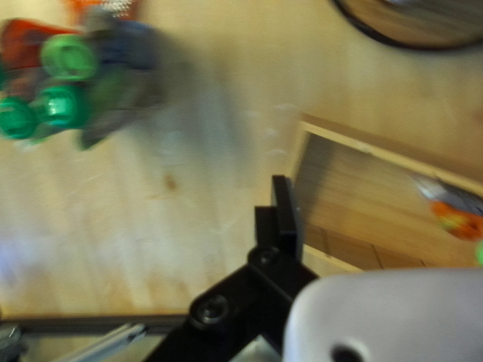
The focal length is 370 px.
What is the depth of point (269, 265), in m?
0.111
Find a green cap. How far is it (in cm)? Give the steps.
Pixel: (66, 54)
Edges: (69, 34), (69, 80)
Apparent span = 80 - 34 = 46 px
Physical span ≈ 3.1 cm
Depth = focal length * physical span / apparent span = 370 * 3.1 / 46 = 24.9 cm
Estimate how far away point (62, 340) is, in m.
0.560
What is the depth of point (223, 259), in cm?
47.9
